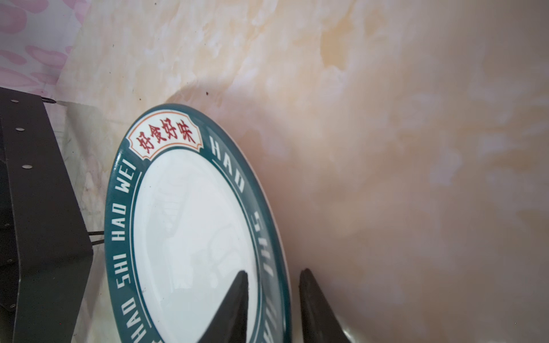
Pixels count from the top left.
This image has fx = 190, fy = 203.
1. Relative to the lettered-rim plate at pixel (172, 126), is the gripper on the left side?
a. No
b. Yes
a
2. Which side of the lettered plate at pixel (191, 227) are the gripper jaws on in the image, right or left?
a. right
b. left
a
3. Which way, up or down in the image, would the lettered-rim plate at pixel (172, 126) have to slide to end up at the lettered plate at pixel (191, 227)?
a. up
b. down
b
